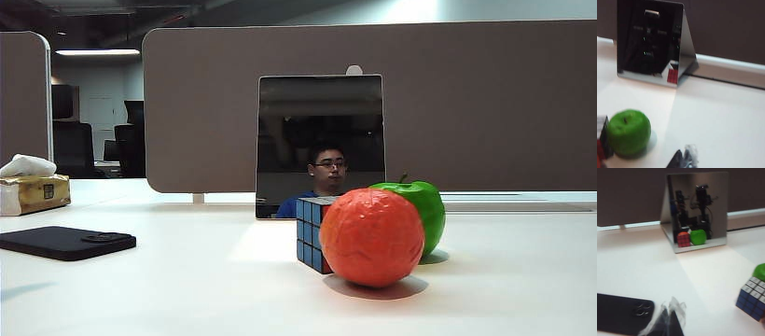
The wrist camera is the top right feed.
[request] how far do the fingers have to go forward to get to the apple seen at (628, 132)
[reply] Around 0.170 m forward.
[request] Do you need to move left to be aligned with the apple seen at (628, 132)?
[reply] yes
